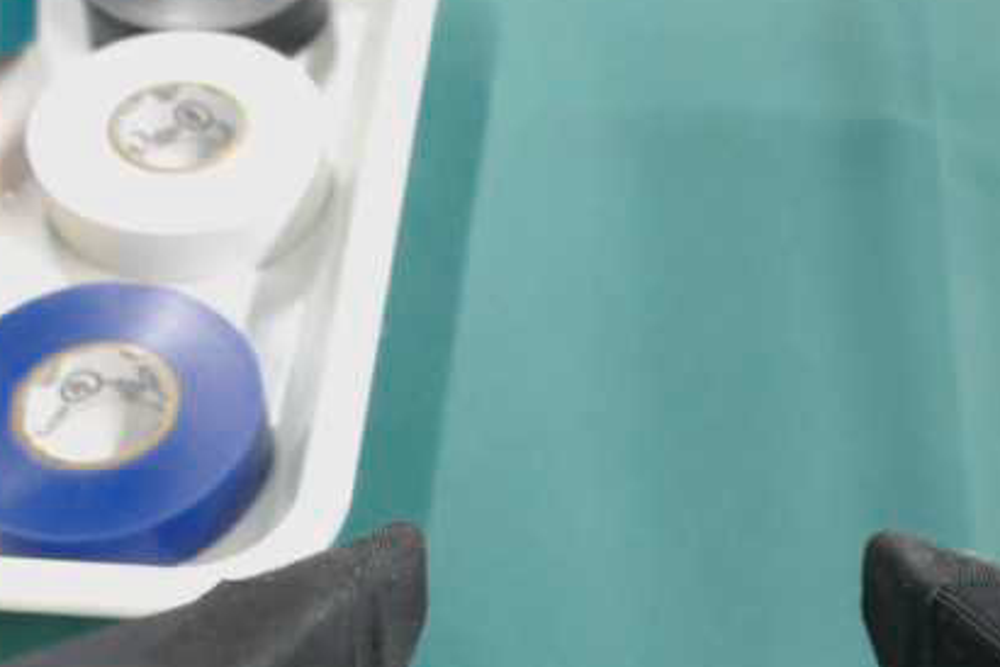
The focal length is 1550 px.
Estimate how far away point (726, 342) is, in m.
0.404
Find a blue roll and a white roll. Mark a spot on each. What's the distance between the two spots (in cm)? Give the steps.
Blue roll: at (98, 424), depth ≈ 35.3 cm
White roll: at (178, 144), depth ≈ 40.7 cm
Difference in the image plane ≈ 7.6 cm
Depth difference = 40.7 − 35.3 = 5.4 cm
Total distance = √(difference in the image plane² + depth difference²) = √(7.6² + 5.4²) = 9.3 cm
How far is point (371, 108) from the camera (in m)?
0.441
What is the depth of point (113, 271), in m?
0.399
